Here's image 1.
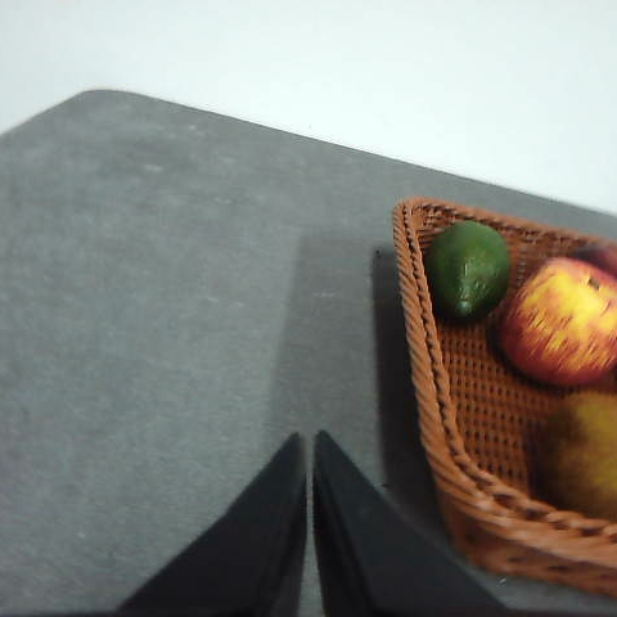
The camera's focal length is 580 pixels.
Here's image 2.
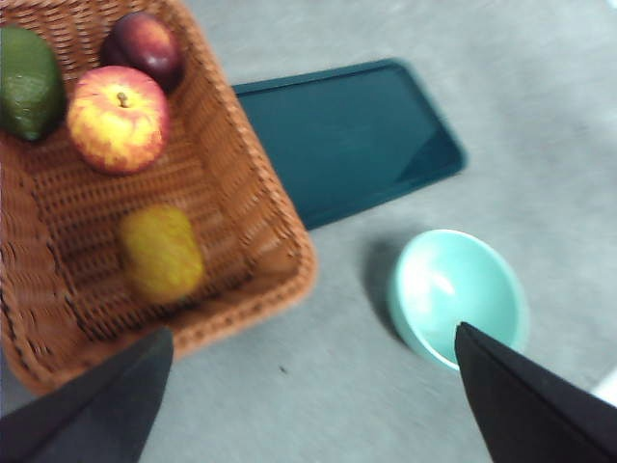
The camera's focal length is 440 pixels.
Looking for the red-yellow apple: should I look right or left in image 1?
right
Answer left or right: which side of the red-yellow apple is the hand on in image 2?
right
